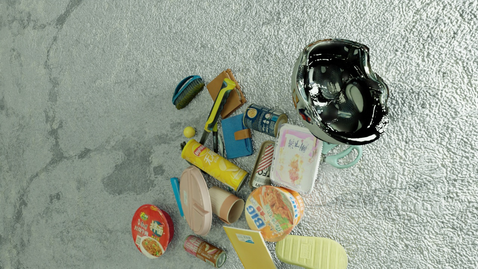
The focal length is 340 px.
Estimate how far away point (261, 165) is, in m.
0.981
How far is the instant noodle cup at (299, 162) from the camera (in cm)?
94.2
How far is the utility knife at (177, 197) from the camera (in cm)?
122.1
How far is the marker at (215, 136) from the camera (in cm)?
113.9
